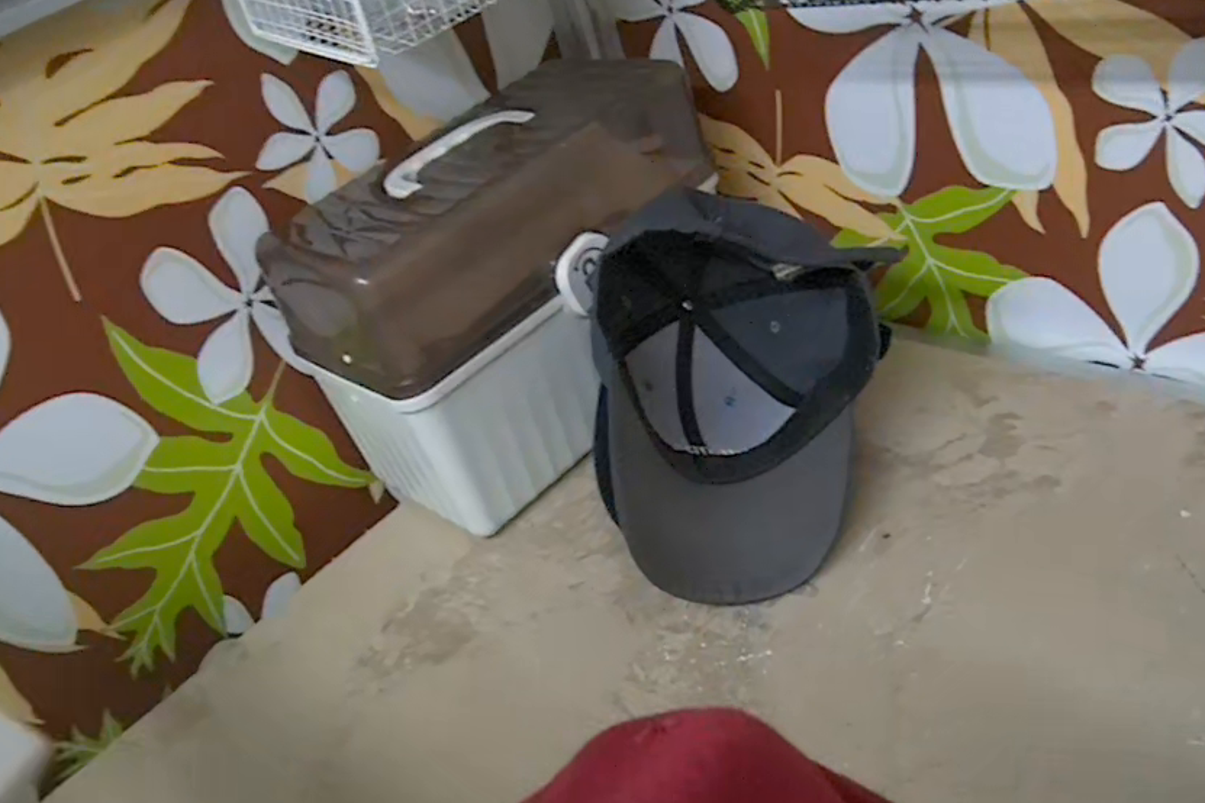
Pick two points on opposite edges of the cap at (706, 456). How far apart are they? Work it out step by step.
Physical size ≈ 24.7 cm
Endpoints: (675, 595), (764, 206)
Size in the image = √((764 - 675)² + (595 - 206)²) = 399 px
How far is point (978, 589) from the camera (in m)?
0.57
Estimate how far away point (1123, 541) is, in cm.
56.8
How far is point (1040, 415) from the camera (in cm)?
66.7
